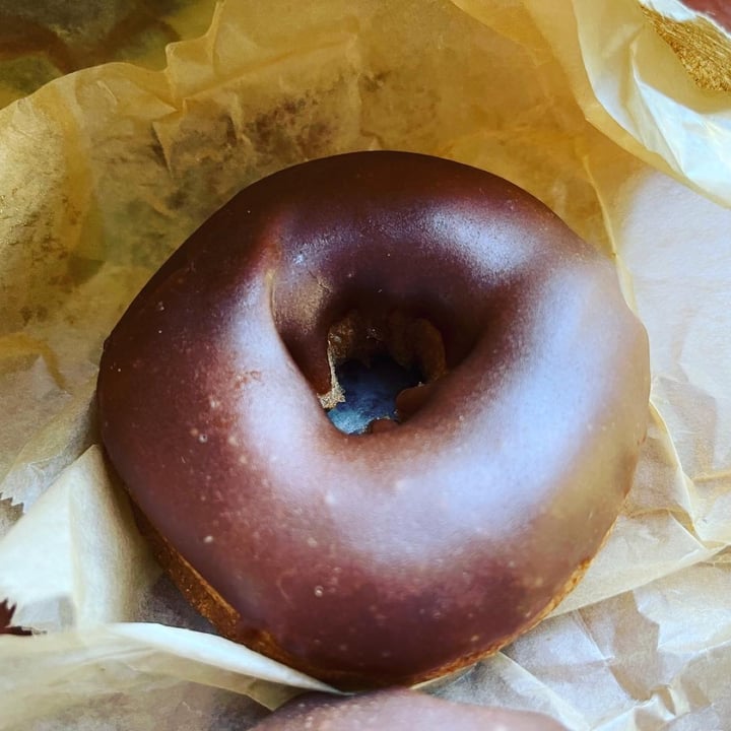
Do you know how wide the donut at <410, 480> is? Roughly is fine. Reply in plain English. roughly 9 cm
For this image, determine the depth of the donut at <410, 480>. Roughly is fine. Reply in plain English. Roughly 27 cm from the viewpoint.
